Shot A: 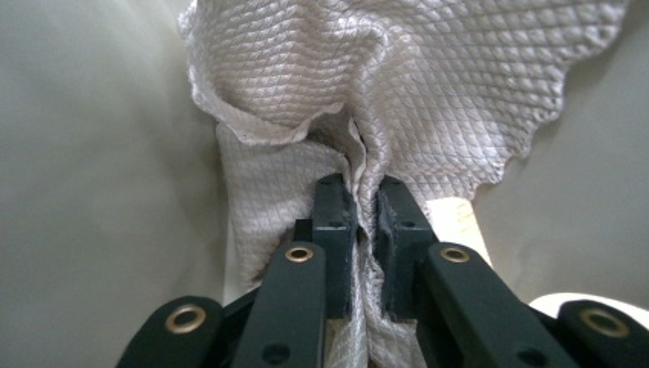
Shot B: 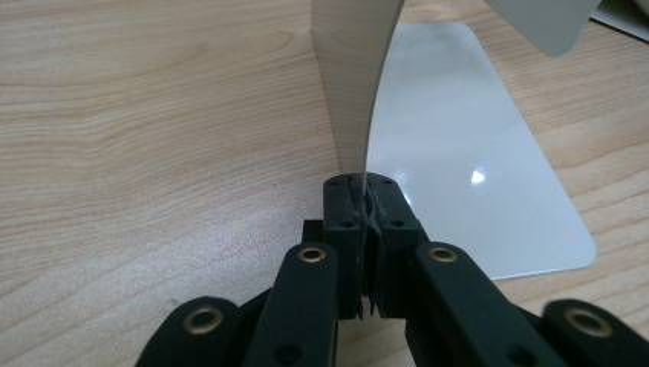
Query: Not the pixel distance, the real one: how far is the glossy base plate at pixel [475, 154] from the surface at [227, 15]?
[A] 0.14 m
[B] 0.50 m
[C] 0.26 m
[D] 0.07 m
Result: A
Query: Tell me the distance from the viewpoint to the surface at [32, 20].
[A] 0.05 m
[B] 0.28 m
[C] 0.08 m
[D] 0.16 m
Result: D
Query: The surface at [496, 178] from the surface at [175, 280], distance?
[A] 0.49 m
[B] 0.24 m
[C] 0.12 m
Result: C
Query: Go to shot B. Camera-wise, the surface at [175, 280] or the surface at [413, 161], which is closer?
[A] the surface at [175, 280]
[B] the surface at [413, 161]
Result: A
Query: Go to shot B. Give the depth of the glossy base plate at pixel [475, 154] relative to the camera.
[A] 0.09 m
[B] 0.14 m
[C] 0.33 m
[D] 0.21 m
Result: B
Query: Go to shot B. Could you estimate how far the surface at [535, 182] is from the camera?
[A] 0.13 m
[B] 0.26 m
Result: A
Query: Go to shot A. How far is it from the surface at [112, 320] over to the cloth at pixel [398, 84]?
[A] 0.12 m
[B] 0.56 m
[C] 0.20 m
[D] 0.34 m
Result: A
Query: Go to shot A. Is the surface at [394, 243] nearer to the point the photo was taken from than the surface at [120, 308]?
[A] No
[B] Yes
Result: B
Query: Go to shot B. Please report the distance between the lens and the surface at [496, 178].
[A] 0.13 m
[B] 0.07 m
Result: A
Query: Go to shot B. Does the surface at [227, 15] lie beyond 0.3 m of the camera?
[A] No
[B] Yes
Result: A
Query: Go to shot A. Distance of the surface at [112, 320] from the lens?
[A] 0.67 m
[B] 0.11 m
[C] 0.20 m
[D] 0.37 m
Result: B
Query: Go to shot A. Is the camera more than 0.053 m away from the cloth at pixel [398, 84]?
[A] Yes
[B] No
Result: A
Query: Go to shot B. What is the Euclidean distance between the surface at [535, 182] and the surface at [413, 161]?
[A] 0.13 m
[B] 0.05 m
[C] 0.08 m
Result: B
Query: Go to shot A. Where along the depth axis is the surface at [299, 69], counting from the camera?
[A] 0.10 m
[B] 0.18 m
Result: A
